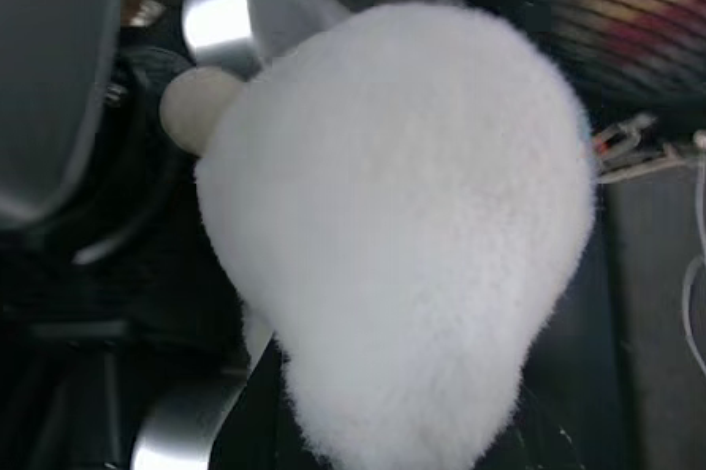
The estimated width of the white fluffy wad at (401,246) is 4 cm.
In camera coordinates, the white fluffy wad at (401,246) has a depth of 6 cm.
